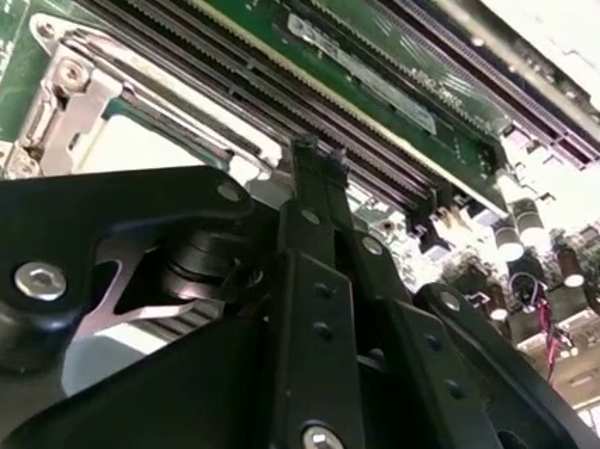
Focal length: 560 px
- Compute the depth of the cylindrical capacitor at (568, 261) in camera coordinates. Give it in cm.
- The picture puts the cylindrical capacitor at (568, 261) at a depth of 18.8 cm.
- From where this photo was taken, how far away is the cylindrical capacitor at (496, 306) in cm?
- The estimated depth of the cylindrical capacitor at (496, 306) from the camera is 20.0 cm.
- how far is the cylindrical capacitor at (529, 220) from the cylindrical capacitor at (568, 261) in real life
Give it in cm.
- The distance separating the cylindrical capacitor at (568, 261) and the cylindrical capacitor at (529, 220) is roughly 2.4 cm.
